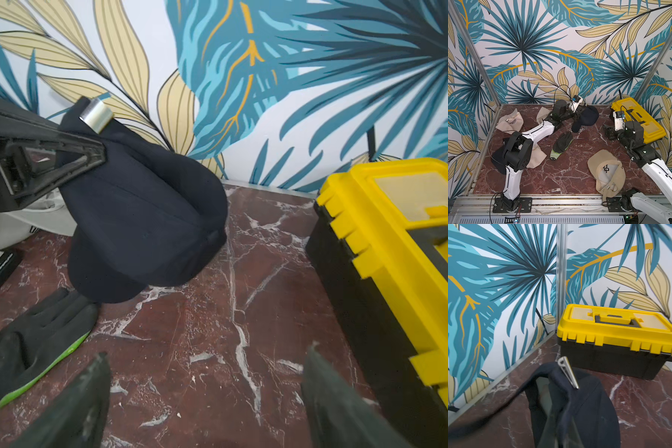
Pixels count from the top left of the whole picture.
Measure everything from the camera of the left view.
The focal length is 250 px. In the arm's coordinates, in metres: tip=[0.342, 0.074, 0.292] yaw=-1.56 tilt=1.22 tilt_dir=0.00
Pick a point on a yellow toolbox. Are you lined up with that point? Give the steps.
Yellow toolbox: pixel (434, 271)
Spot straight below the gripper: (198, 439)
Offset right in the image ≈ 0.219 m
Offset up in the image ≈ 0.104 m
Image right, in the arm's axes = (cos(yaw), sin(yaw)) = (cos(-1.56), sin(-1.56)) = (0.011, -1.000)
Image up, in the arm's axes = (-sin(yaw), cos(yaw)) = (1.000, 0.011)
Move = offset right × image right + offset up × image up = 0.219 × (0.011, -1.000) + 0.104 × (1.000, 0.011) = (0.106, -0.218) m
Goal = tip + move = (0.342, 0.074) + (0.106, -0.218) = (0.448, -0.144) m
Distance to move = √(0.106² + (-0.218)²) = 0.242 m
Lined up (within 0.02 m)? 0.242 ≥ 0.02, so no
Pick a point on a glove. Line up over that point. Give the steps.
Glove: pixel (15, 349)
Spot straight below the gripper: (198, 439)
Offset right in the image ≈ -0.245 m
Offset up in the image ≈ 0.084 m
Image right, in the arm's axes = (cos(yaw), sin(yaw)) = (cos(-1.56), sin(-1.56)) = (0.011, -1.000)
Image up, in the arm's axes = (-sin(yaw), cos(yaw)) = (1.000, 0.011)
Move = offset right × image right + offset up × image up = -0.245 × (0.011, -1.000) + 0.084 × (1.000, 0.011) = (0.081, 0.246) m
Goal = tip + move = (0.342, 0.074) + (0.081, 0.246) = (0.423, 0.320) m
Distance to move = √(0.081² + 0.246²) = 0.259 m
Lined up already (within 0.02 m)? 0.259 ≥ 0.02, so no
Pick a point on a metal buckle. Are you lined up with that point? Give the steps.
Metal buckle: pixel (95, 114)
Spot straight below the gripper: (198, 439)
Offset right in the image ≈ -0.086 m
Offset up in the image ≈ 0.158 m
Image right, in the arm's axes = (cos(yaw), sin(yaw)) = (cos(-1.56), sin(-1.56)) = (0.011, -1.000)
Image up, in the arm's axes = (-sin(yaw), cos(yaw)) = (1.000, 0.011)
Move = offset right × image right + offset up × image up = -0.086 × (0.011, -1.000) + 0.158 × (1.000, 0.011) = (0.157, 0.088) m
Goal = tip + move = (0.342, 0.074) + (0.157, 0.088) = (0.499, 0.162) m
Distance to move = √(0.157² + 0.088²) = 0.180 m
Lined up (within 0.02 m)? 0.180 ≥ 0.02, so no
